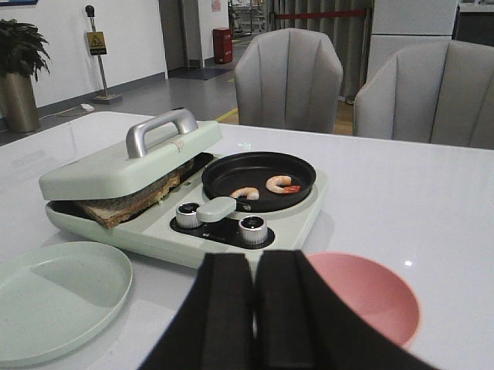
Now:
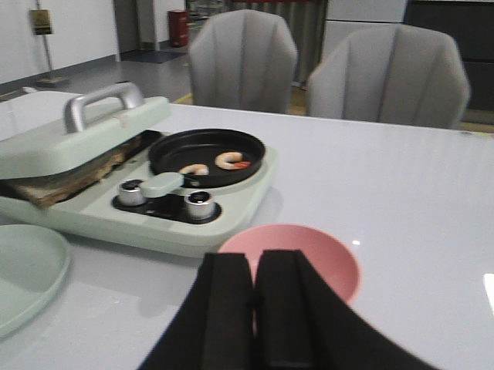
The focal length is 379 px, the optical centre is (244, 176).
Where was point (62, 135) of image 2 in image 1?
[125, 160]
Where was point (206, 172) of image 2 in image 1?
[257, 196]
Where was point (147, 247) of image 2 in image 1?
hidden
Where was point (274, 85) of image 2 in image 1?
[319, 102]
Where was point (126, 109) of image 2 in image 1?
[182, 133]
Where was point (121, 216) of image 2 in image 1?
[180, 239]
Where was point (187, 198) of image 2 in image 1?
[241, 223]
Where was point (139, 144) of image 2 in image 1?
[192, 166]
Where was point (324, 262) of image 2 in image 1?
[378, 292]
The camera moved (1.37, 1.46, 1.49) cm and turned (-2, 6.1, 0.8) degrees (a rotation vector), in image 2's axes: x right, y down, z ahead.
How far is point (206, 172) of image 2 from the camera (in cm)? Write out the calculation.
Same point in image 1: (257, 196)
Lens distortion: small
Without the rotation = (257, 196) rotated by (2, -6.1, -0.8) degrees = (217, 183)
Shift in x = 217 - 206 = 11 px
Pixels from centre = 217 - 244 = -27 px
Depth = (focal length * move right - pixels from centre * move ahead) / shift = (379 * 1.37 - (-27) * 1.49) / 11 = (519.23 - (-40.23)) / 11 = 559.46 / 11 = 50.9 cm
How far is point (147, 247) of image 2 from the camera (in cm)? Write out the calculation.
Same point in image 1: hidden, so can't triangulate
Depth by eye ~ 42.2 cm
